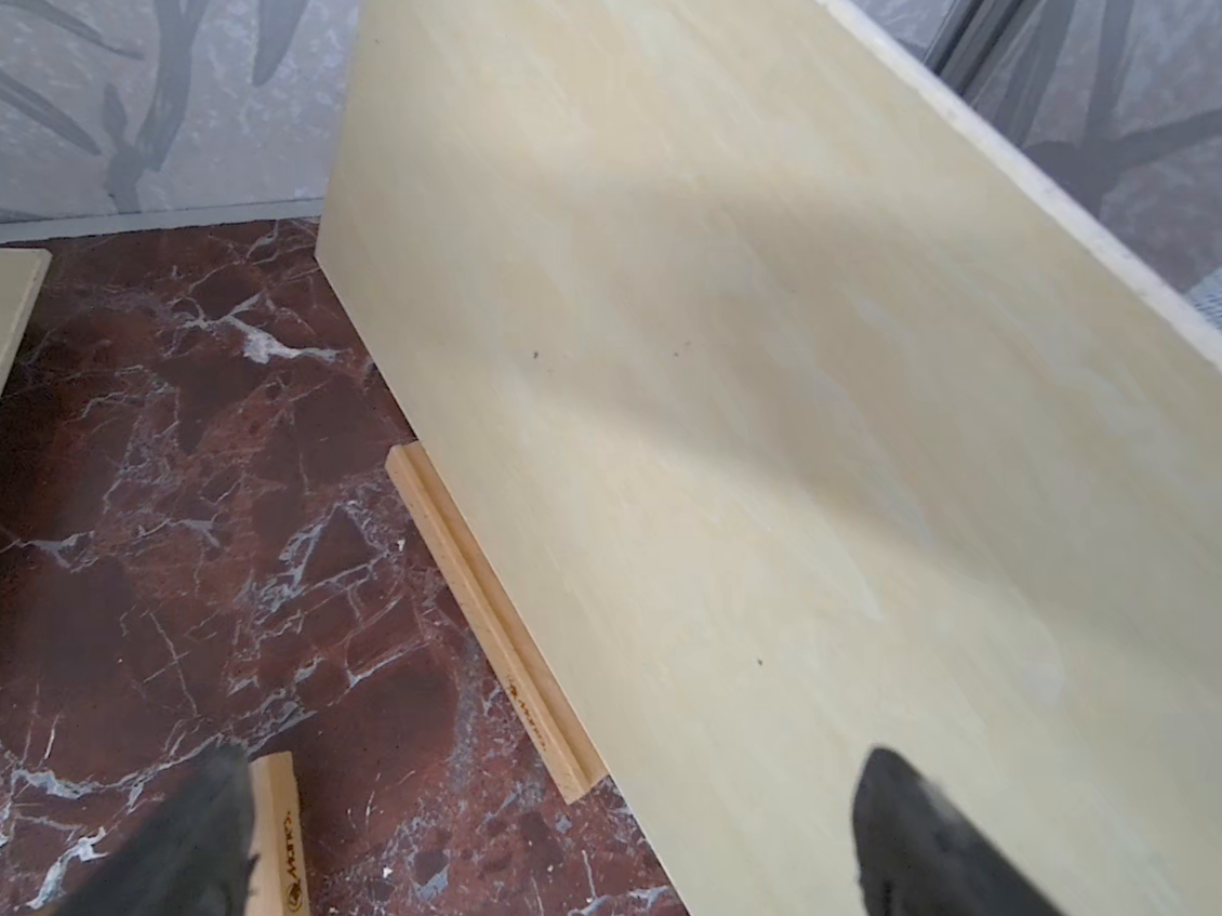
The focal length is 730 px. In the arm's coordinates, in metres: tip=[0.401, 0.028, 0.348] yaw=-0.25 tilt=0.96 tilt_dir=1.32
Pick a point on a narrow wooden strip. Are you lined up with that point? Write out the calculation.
Narrow wooden strip: pixel (568, 752)
Where the gripper would land if lowered vertically: (552, 788)
Offset right in the picture ≈ 0.008 m
Offset up in the picture ≈ 0.014 m
Picture right, in the arm's axes = (cos(yaw), sin(yaw)) = (cos(-0.25), sin(-0.25)) = (0.969, -0.247)
Picture up, in the arm's axes = (-sin(yaw), cos(yaw)) = (0.247, 0.969)
Move = offset right · picture right + offset up · picture up = 0.008 · (0.969, -0.247) + 0.014 · (0.247, 0.969) = (0.011, 0.012) m
New position = tip + move = (0.401, 0.028) + (0.011, 0.012) = (0.412, 0.040) m
Distance to move = √(0.011² + 0.012²) = 0.016 m
Lined up (within 0.02 m)? 0.016 < 0.02, so yes
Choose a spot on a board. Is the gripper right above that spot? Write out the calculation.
Board: pixel (871, 477)
Where the gripper would land if lowered vertically: (552, 788)
Offset right in the picture ≈ 0.092 m
Offset up in the picture ≈ 0.073 m
Picture right, in the arm's axes = (cos(yaw), sin(yaw)) = (cos(-0.25), sin(-0.25)) = (0.969, -0.247)
Picture up, in the arm's axes = (-sin(yaw), cos(yaw)) = (0.247, 0.969)
Move = offset right · picture right + offset up · picture up = 0.092 · (0.969, -0.247) + 0.073 · (0.247, 0.969) = (0.107, 0.048) m
New position = tip + move = (0.401, 0.028) + (0.107, 0.048) = (0.508, 0.076) m
Distance to move = √(0.107² + 0.048²) = 0.117 m
Lined up (within 0.02 m)? 0.117 ≥ 0.02, so no
